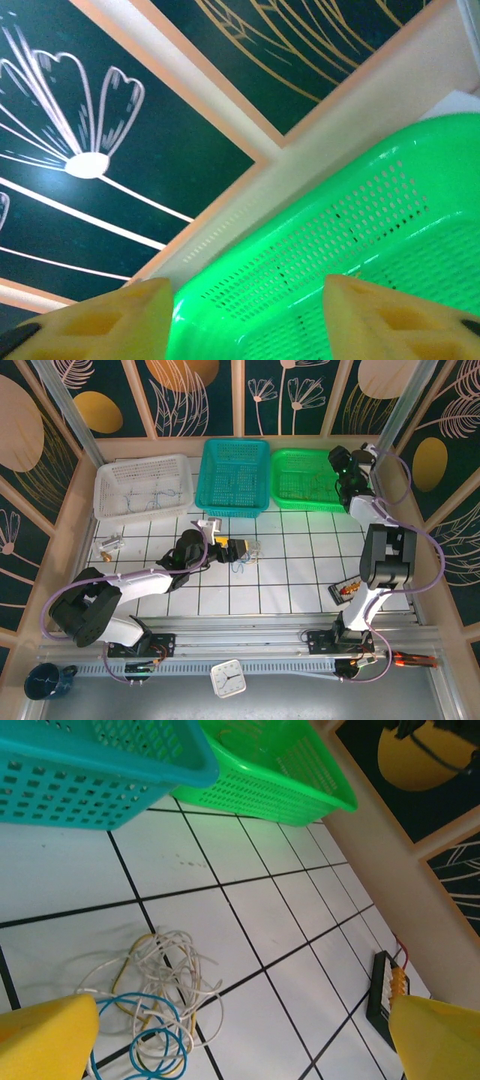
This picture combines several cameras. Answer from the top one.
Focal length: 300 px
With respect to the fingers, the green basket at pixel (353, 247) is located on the right.
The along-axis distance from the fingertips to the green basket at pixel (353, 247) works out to 16.5 centimeters.
